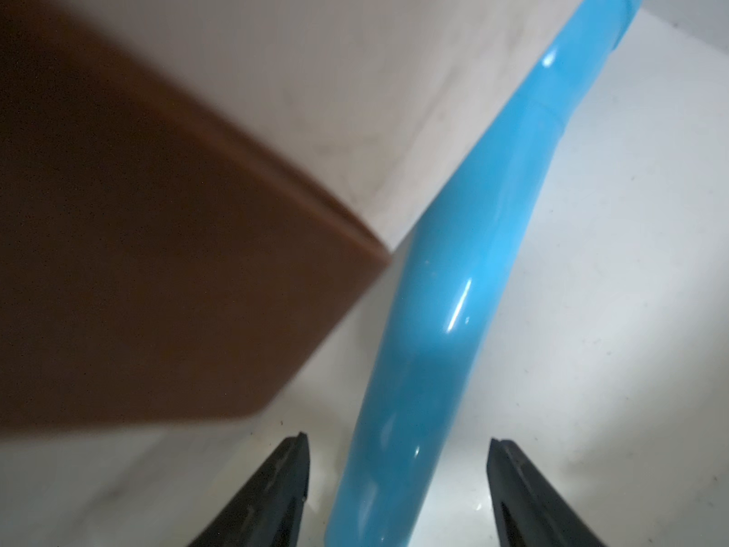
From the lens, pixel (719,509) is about 90 millimeters away.
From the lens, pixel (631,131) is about 100 millimeters away.
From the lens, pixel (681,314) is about 95 millimeters away.
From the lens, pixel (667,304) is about 97 millimeters away.
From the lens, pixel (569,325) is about 110 millimeters away.
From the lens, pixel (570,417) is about 110 millimeters away.
